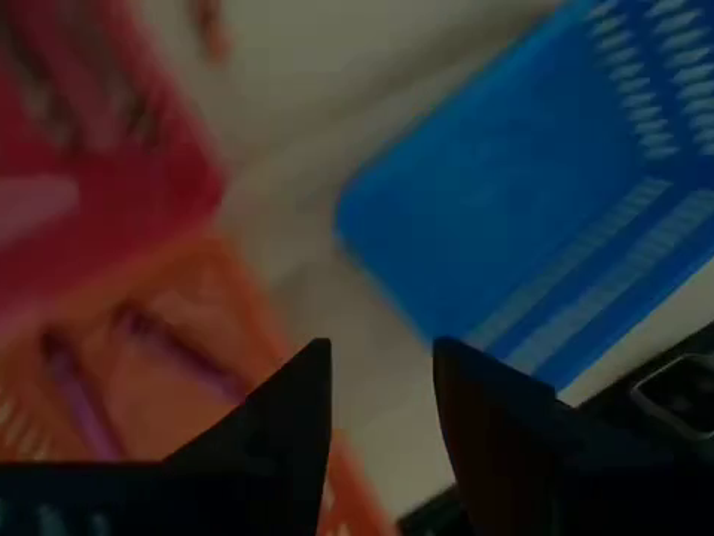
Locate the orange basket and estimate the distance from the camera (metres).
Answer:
(148,371), 0.193 metres

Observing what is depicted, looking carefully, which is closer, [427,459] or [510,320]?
[510,320]

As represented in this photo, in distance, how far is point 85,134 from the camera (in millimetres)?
165

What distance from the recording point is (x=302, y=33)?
0.586ft

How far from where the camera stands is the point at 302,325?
21.1 centimetres

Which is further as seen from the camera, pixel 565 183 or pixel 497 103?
pixel 565 183

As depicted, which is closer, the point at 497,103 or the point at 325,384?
the point at 325,384

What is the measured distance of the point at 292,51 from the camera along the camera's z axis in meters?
0.179

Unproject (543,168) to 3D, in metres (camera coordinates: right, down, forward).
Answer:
(0.085, -0.045, 0.223)

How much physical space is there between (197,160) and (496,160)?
0.415 ft

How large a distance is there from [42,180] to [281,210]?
0.085 metres

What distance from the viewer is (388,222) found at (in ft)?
0.678

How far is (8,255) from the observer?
0.164 metres

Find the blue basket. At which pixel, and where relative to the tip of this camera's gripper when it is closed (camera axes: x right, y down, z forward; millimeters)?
(577,177), offset (97, -63, 120)

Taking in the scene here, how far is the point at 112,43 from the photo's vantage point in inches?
6.32

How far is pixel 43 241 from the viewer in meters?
0.167

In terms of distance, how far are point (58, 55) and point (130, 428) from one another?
144 millimetres

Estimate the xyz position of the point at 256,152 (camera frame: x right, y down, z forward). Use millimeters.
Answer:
(-39, -44, 185)

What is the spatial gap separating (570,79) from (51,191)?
215mm
